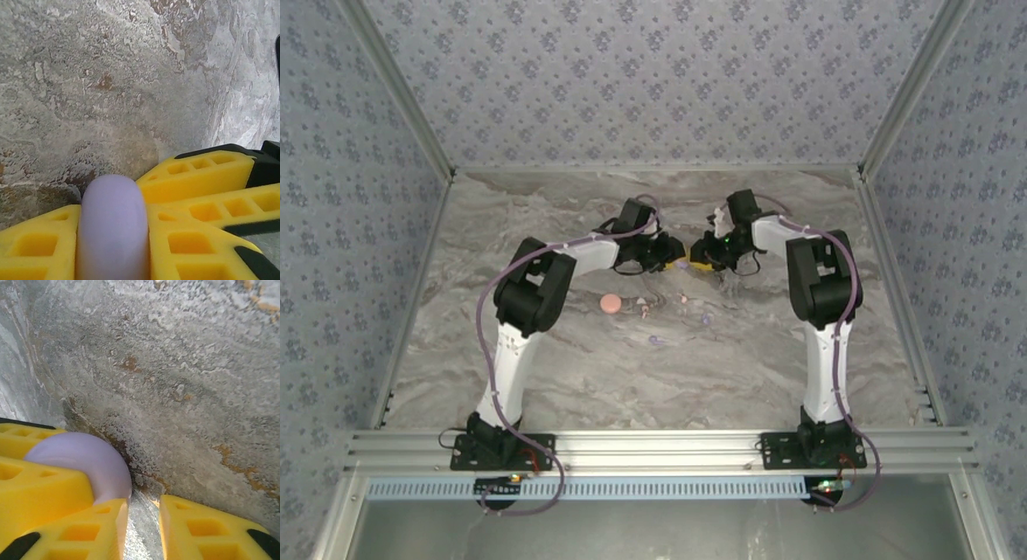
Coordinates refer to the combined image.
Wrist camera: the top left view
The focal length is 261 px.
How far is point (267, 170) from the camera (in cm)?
12.5
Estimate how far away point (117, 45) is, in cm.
9.8
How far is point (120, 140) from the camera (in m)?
0.11
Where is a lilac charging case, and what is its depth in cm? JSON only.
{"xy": [113, 227], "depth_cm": 6.7}
